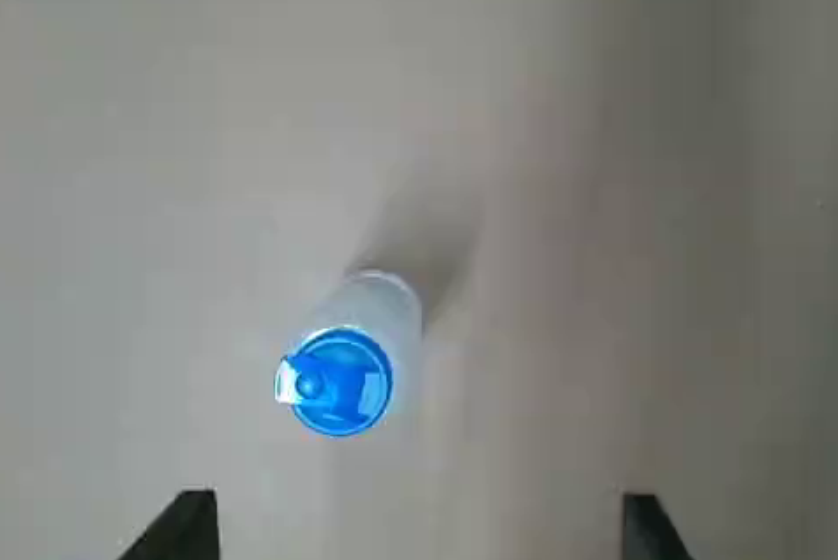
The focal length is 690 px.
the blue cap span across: 65 millimeters
